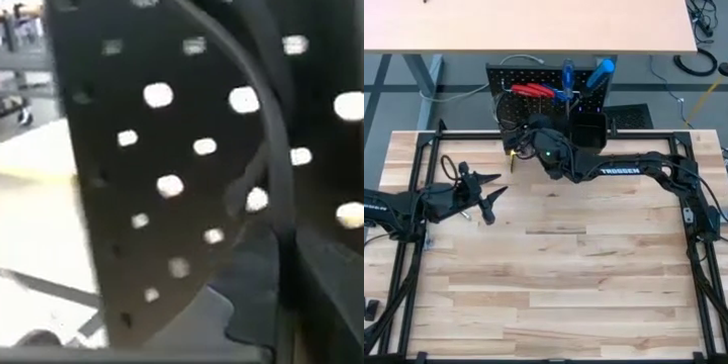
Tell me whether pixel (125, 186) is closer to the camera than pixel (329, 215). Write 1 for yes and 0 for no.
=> 0
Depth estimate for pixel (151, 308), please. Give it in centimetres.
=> The depth is 16.9 cm.
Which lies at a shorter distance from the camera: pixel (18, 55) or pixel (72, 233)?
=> Pixel (72, 233) is nearer the lens.
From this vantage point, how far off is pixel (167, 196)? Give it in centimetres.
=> 14.8 cm from the camera.
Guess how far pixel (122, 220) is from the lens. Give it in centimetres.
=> The depth is 16.1 cm.
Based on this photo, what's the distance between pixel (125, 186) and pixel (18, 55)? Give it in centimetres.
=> Around 369.4 cm.
